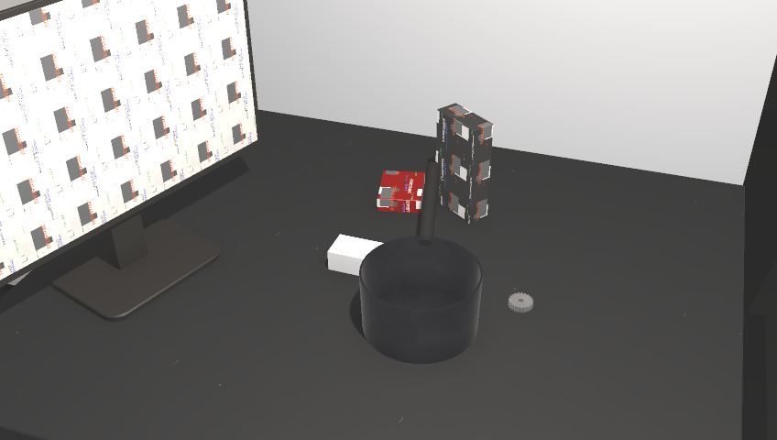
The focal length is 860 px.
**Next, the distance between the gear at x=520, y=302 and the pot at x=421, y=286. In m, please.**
0.15 meters

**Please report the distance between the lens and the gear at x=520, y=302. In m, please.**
1.26 meters

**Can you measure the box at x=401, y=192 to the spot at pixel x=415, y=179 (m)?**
0.05 meters

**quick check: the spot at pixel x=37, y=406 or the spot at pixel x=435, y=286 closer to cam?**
The spot at pixel x=37, y=406

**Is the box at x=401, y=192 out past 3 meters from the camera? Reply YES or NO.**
NO

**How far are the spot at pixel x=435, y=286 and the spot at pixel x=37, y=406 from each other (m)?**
0.57 meters

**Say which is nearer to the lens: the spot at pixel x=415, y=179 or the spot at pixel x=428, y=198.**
The spot at pixel x=428, y=198

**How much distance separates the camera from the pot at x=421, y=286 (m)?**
1.30 meters

